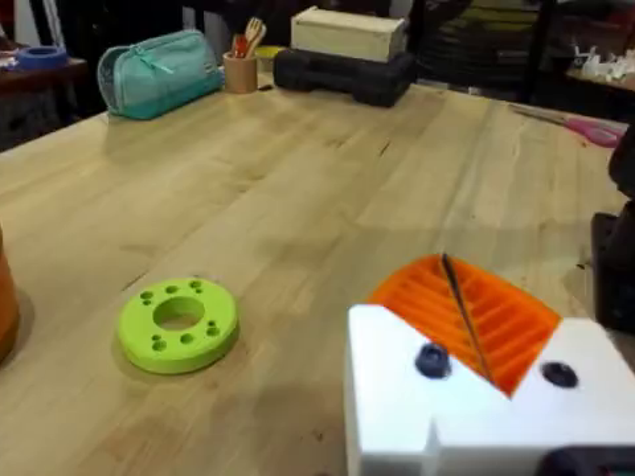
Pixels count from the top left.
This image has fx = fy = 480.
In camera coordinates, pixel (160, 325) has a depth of 37.2 cm.
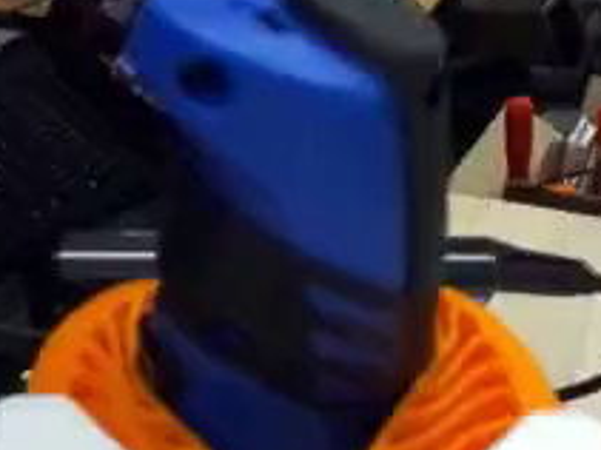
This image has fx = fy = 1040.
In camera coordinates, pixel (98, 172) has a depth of 91.1 cm.
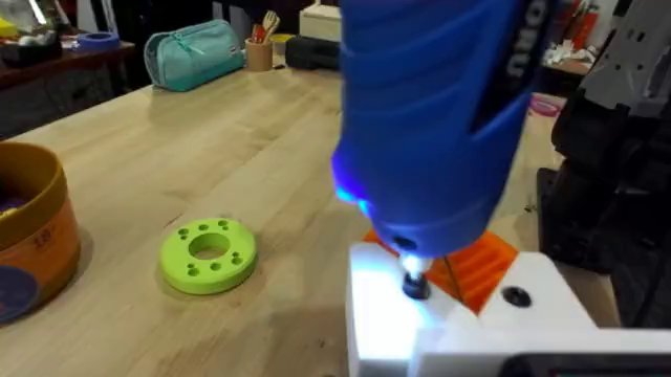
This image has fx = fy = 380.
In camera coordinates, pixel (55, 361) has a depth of 27.8 cm.
